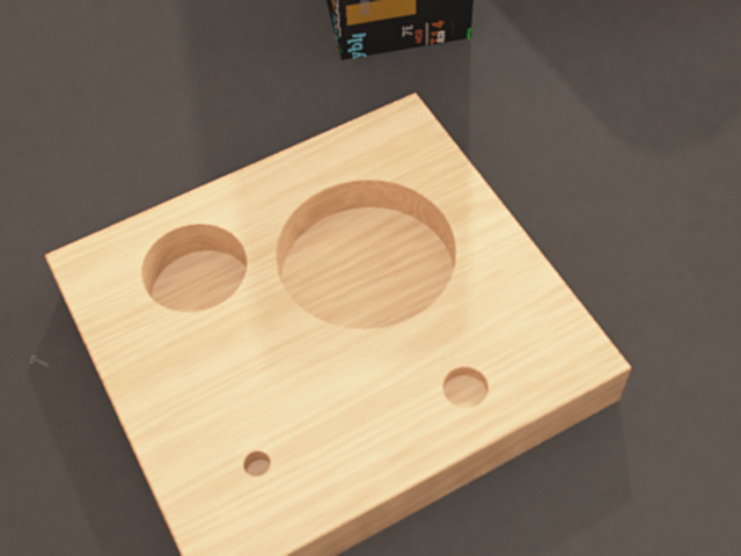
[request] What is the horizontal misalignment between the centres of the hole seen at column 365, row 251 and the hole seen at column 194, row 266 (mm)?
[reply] 51 mm
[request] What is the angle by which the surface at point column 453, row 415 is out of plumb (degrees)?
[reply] 90°
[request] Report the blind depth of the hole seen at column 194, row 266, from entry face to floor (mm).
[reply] 15 mm
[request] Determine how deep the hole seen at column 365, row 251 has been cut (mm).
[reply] 14 mm
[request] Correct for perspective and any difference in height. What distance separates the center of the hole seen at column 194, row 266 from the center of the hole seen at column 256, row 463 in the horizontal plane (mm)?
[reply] 66 mm
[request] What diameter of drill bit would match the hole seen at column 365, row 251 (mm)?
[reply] 53 mm
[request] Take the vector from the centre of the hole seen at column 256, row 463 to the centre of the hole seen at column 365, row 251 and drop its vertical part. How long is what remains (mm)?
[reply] 72 mm
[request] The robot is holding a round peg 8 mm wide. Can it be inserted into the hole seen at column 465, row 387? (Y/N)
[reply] Y
